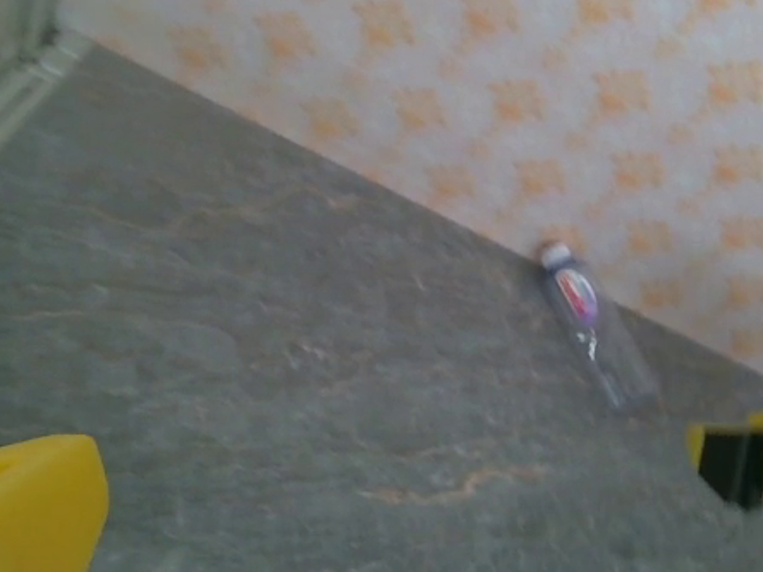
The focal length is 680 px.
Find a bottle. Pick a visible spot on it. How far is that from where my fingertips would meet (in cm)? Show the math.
Where the fingertips would meet: pixel (436, 468), depth: about 9.4 cm
Bottle: pixel (592, 318), depth: about 68.5 cm
Forward = object depth - fingertip depth = 68.5 - 9.4 = 59.1 cm
Right of the fingertips: about 16.5 cm
Down from the fingertips: about 6.7 cm
Total distance = sqrt(forward^2 + right^2 + down^2) = sqrt(59.1^2 + 16.5^2 + 6.7^2) = 61.7 cm
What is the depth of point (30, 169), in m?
0.530
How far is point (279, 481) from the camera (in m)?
0.484
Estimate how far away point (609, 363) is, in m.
0.677
